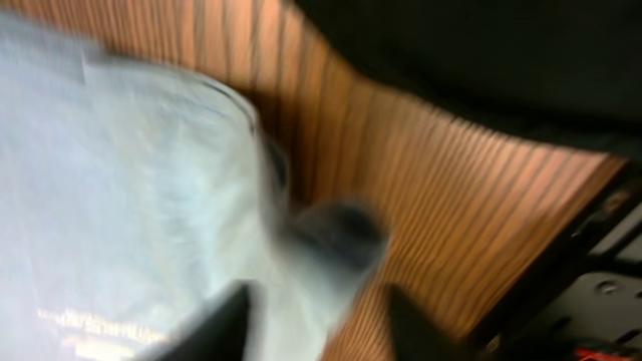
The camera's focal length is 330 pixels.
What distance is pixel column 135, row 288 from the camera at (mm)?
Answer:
~238 mm
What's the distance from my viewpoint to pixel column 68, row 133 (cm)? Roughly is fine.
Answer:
~16 cm
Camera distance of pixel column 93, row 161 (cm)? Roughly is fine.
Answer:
~17 cm
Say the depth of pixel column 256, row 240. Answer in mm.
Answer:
~185 mm
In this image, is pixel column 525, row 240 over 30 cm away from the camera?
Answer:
no
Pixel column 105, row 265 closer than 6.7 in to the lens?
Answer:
no
